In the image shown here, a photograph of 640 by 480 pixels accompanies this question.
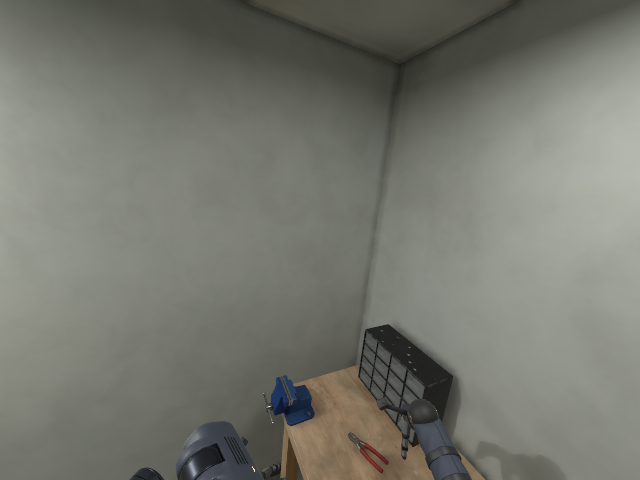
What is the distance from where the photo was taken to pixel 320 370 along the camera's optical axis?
1.573 m

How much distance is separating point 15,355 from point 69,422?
37.3 centimetres

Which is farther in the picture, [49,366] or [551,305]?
[49,366]

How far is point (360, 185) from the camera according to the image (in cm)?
136.3

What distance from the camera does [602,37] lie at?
2.108ft

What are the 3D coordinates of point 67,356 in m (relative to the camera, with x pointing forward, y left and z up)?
(0.967, 1.002, -0.462)

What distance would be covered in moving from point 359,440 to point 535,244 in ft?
3.252

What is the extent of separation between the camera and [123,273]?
3.217 feet

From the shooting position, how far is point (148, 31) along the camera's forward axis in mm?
841

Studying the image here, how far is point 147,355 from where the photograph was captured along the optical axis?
1.096 metres

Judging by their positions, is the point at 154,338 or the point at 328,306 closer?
the point at 154,338

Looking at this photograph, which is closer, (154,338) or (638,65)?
(638,65)

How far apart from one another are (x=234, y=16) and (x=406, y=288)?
4.584 feet

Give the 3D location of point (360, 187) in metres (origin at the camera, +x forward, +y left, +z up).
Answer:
(1.366, -0.227, 0.294)

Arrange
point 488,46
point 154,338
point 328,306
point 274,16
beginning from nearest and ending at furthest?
point 488,46 → point 274,16 → point 154,338 → point 328,306

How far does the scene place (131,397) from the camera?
1.110 m

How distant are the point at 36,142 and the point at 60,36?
338mm

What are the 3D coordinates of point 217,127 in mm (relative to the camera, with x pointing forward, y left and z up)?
(998, 420, 461)

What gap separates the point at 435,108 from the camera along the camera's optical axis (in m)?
1.098

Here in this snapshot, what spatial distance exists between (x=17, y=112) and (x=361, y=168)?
4.281 feet

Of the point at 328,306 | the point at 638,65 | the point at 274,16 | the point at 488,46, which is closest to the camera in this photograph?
the point at 638,65

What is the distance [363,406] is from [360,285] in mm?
635

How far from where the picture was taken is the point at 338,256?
1.416m
